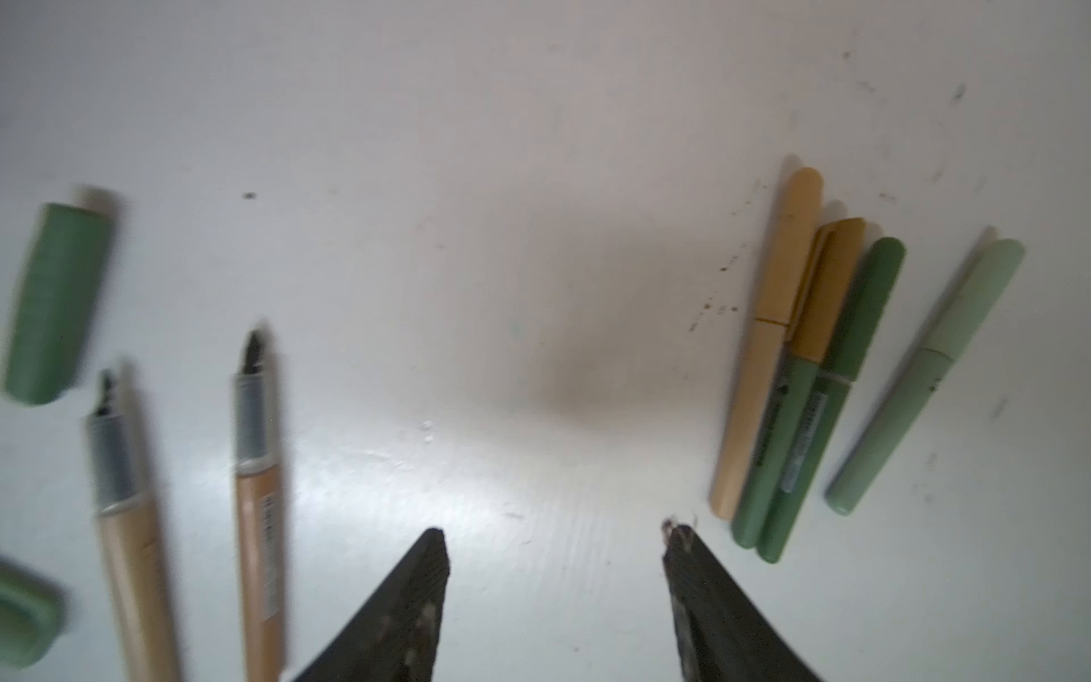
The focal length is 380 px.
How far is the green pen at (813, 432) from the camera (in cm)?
15.2
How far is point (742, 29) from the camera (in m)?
0.152
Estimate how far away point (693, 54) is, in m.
0.150
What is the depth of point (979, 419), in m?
0.186
